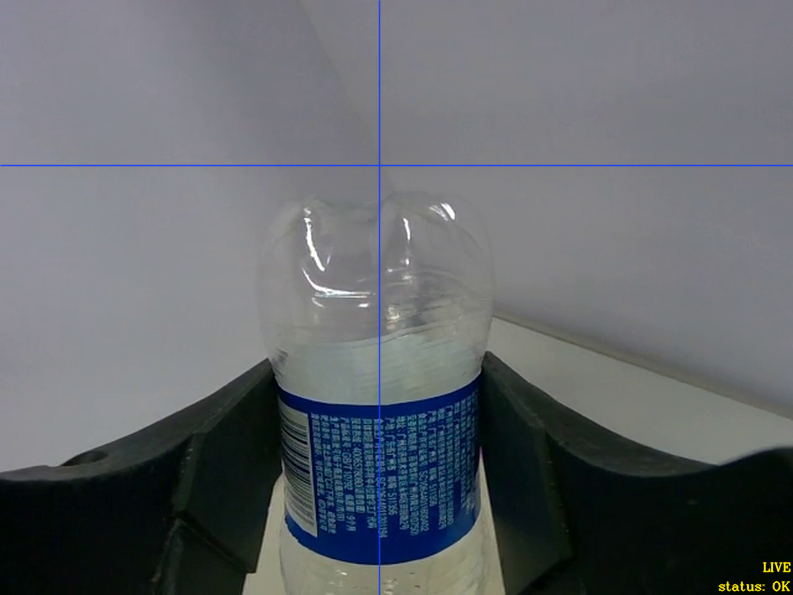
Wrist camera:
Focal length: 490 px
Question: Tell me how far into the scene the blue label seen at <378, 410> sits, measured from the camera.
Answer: 11.0 cm

